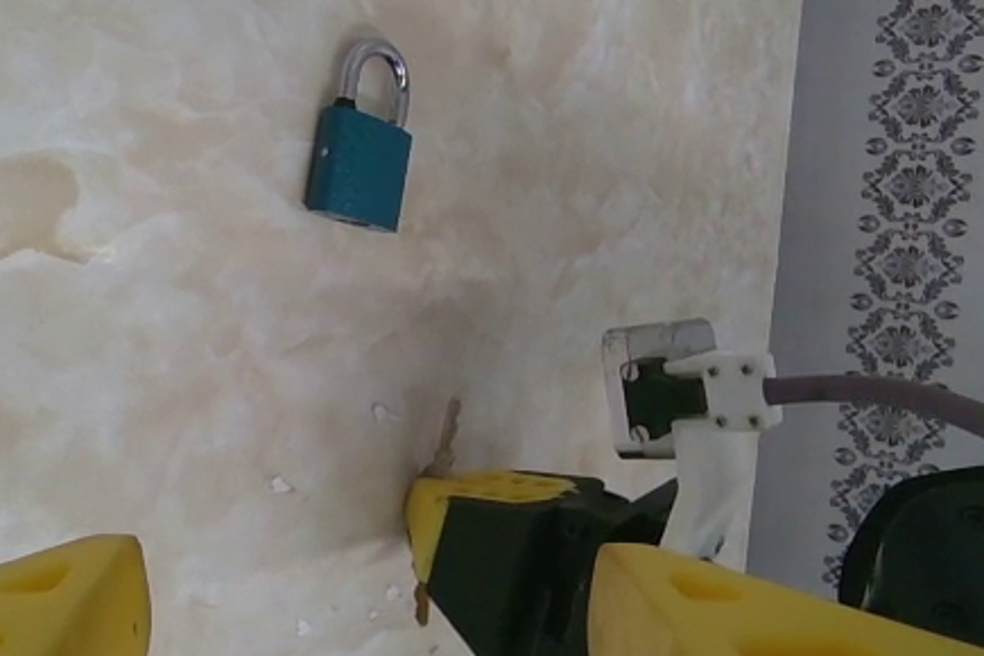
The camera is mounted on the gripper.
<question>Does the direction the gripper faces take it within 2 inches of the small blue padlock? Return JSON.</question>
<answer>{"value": true}</answer>
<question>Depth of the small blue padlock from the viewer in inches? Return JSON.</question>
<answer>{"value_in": 11.4}</answer>
